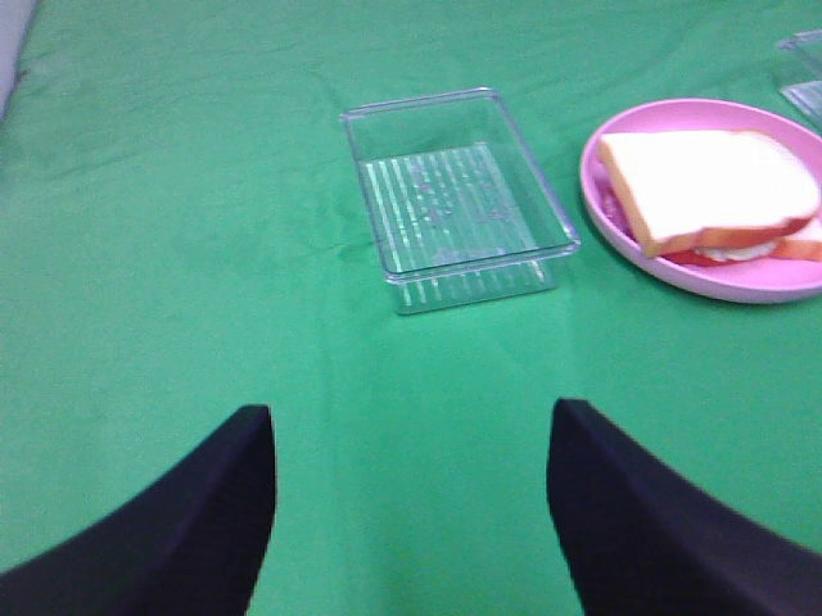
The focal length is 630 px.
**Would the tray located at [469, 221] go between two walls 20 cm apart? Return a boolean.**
true

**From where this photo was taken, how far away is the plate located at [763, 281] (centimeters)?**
Its depth is about 45 cm.

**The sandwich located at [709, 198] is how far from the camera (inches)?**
Roughly 18 in.

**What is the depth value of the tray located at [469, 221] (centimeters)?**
Estimated at 50 cm.

